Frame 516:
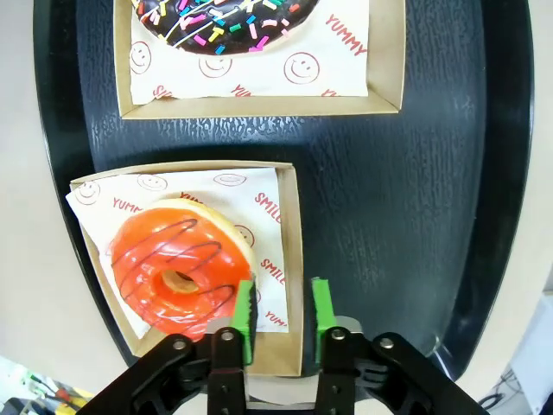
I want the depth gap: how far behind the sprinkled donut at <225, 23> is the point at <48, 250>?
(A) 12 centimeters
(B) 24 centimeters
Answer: A
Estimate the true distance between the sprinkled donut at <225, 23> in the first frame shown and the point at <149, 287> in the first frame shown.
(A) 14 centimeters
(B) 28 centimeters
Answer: A
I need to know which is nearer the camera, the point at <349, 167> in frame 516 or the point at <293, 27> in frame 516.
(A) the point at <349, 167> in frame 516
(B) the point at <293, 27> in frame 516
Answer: B
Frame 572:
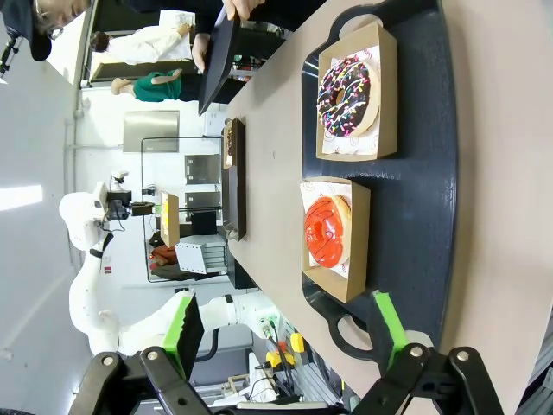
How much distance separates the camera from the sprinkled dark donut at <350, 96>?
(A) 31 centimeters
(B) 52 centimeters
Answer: A
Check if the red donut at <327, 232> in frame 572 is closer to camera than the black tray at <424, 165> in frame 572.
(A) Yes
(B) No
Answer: B
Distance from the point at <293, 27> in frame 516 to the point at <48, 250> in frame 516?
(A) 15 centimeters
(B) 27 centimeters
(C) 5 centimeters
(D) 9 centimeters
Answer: B
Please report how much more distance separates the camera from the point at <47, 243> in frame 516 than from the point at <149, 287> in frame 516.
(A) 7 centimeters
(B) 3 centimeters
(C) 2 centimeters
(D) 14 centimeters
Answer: A
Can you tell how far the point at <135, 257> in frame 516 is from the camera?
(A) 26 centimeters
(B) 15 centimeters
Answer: B
